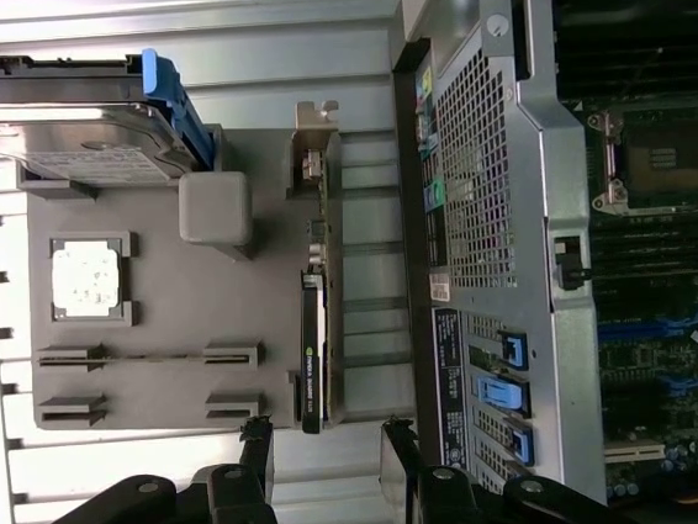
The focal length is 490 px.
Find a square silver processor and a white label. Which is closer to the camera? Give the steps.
Square silver processor: pixel (85, 265), depth ≈ 32.0 cm
White label: pixel (94, 167), depth ≈ 26.6 cm
Depths: 26.6 < 32.0
Closer to the camera: white label
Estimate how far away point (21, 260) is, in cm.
34.2
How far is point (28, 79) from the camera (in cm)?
18.6
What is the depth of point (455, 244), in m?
0.28
